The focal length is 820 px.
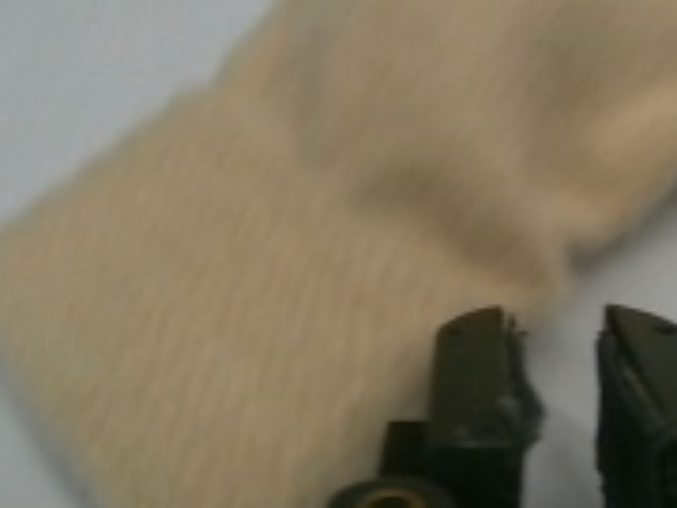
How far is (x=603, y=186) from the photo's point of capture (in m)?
0.122

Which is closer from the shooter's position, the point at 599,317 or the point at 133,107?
the point at 599,317

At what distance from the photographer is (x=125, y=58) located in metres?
0.194

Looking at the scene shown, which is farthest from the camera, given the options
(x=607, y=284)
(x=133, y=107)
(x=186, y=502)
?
(x=133, y=107)

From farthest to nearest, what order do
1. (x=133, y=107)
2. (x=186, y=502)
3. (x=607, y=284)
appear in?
(x=133, y=107), (x=607, y=284), (x=186, y=502)

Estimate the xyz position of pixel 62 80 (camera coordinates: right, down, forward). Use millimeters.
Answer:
(-58, -36, 193)

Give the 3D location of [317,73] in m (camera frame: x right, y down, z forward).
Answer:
(-0.003, -0.031, 0.149)

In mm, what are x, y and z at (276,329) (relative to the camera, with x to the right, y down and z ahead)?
(-8, 11, 119)

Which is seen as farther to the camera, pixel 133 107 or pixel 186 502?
pixel 133 107

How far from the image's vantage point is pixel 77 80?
192 millimetres

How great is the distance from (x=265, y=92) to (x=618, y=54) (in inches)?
2.60

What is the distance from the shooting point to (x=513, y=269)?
0.378ft

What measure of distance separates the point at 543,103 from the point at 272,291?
51 mm

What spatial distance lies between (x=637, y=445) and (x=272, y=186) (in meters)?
0.084

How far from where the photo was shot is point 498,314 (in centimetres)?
9.8

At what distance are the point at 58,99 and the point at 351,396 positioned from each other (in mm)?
114

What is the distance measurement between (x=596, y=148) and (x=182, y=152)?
7.5 cm

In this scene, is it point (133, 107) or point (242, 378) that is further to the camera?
point (133, 107)

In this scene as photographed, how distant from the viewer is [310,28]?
0.158 meters

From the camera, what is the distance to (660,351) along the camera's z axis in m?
0.084

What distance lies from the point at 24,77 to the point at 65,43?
0.012 meters

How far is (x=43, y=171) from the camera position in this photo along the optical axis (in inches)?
7.02

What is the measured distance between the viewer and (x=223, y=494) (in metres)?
0.102
